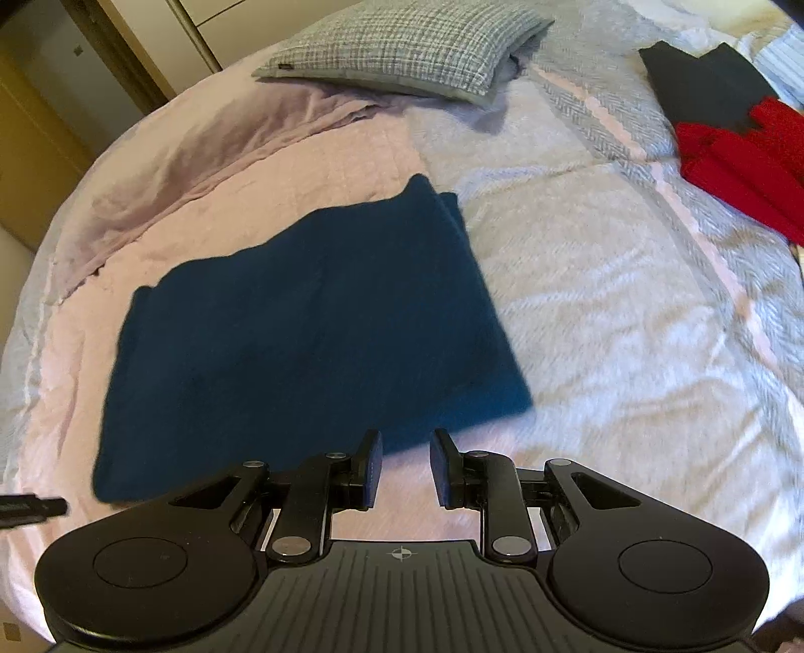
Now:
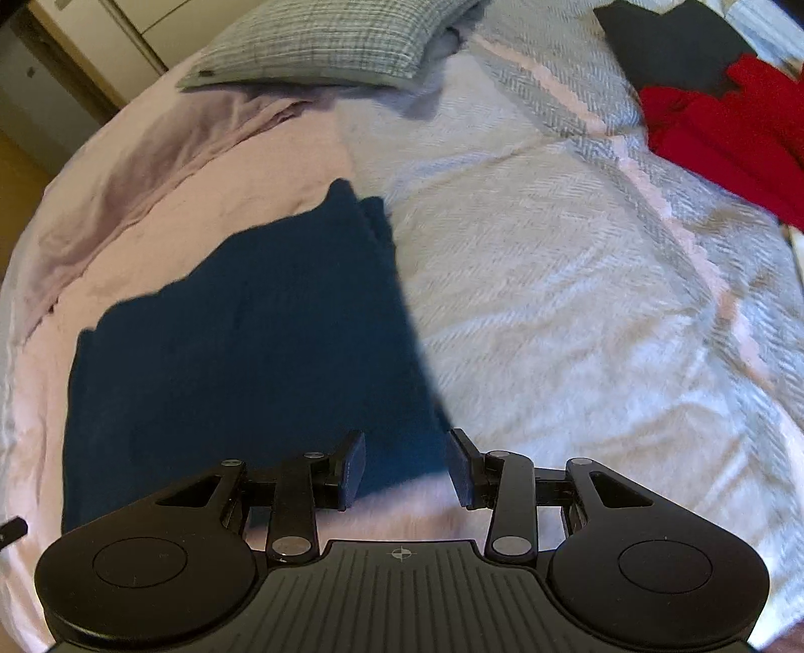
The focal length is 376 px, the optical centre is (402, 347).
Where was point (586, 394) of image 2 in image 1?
[631, 360]
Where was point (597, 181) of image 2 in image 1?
[640, 197]
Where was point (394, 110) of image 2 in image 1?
[463, 122]
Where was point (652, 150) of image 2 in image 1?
[684, 177]
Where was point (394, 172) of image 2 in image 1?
[465, 175]
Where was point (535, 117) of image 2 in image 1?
[587, 141]
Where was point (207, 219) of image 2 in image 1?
[277, 199]
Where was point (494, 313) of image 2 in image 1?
[557, 292]
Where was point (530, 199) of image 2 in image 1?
[585, 207]
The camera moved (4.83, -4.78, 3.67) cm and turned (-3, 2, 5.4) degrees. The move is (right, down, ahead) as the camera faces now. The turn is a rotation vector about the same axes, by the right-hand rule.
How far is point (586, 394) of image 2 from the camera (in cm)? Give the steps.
Same point in image 1: (631, 360)
Lens distortion: too large to triangulate
Depth ≈ 21.2 cm
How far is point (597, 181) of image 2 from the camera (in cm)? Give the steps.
Same point in image 1: (640, 197)
Lens distortion: too large to triangulate
Depth ≈ 25.7 cm
